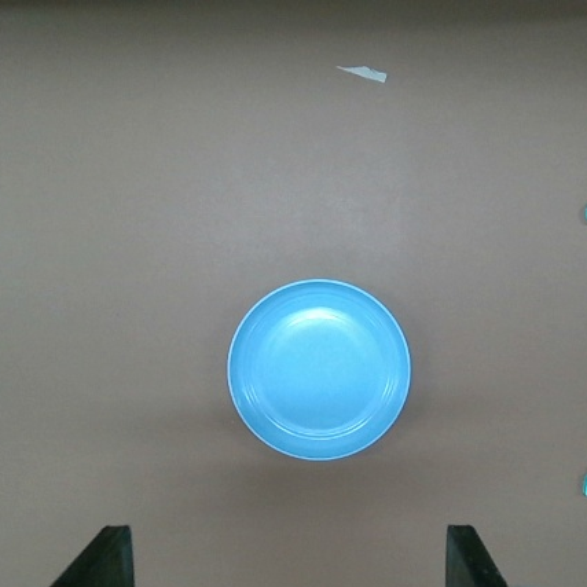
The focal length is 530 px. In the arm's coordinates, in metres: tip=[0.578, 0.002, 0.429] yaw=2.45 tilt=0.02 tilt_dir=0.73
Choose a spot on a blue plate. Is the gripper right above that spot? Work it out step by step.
Blue plate: pixel (316, 367)
Where the gripper would land: (316, 351)
Error right in the image ≈ 0.000 m
Error up in the image ≈ -0.018 m
Image right, in the arm's axes = (cos(yaw), sin(yaw)) = (cos(2.45), sin(2.45)) = (-0.770, 0.638)
Image up, in the arm's axes = (-sin(yaw), cos(yaw)) = (-0.638, -0.770)
Move = error right × image right + error up × image up = 0.000 × (-0.770, 0.638) + (-0.018) × (-0.638, -0.770) = (0.011, 0.014) m
Goal = tip + move = (0.578, 0.002) + (0.011, 0.014) = (0.589, 0.016) m
Length of the move = √(0.011² + 0.014²) = 0.018 m
Lined up (within 0.02 m)? 0.018 < 0.02, so yes
